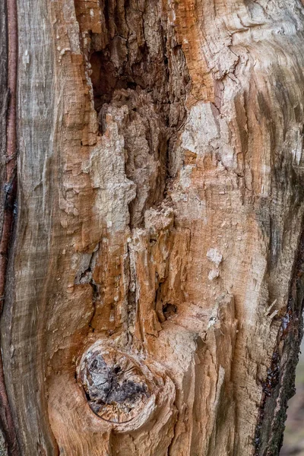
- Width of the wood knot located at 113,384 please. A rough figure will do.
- About 5cm
